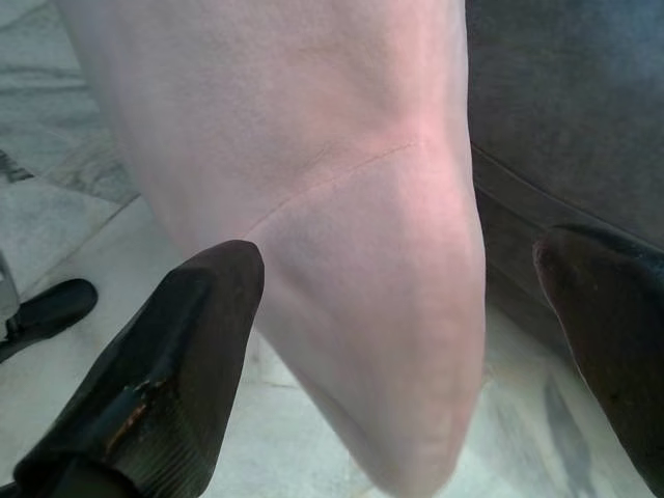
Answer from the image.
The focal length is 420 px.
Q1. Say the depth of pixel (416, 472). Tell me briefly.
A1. Measured from the camera, pixel (416, 472) is 12.5 centimeters away.

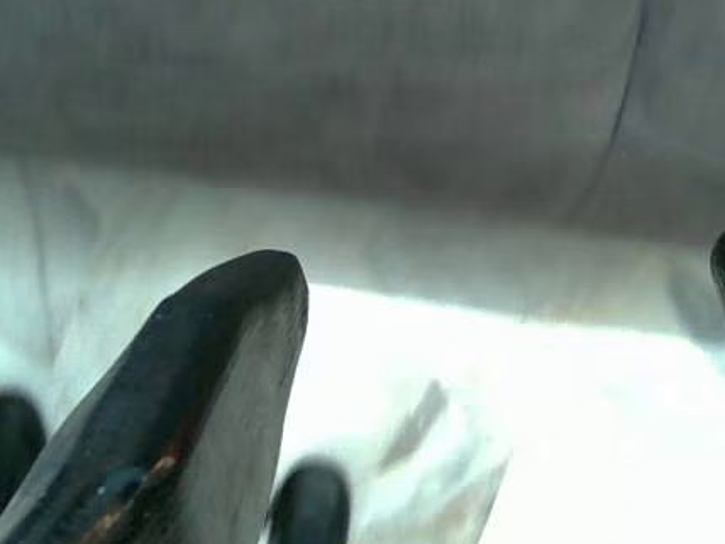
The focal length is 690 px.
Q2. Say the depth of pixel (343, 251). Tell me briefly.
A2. Measured from the camera, pixel (343, 251) is 68.5 centimeters away.

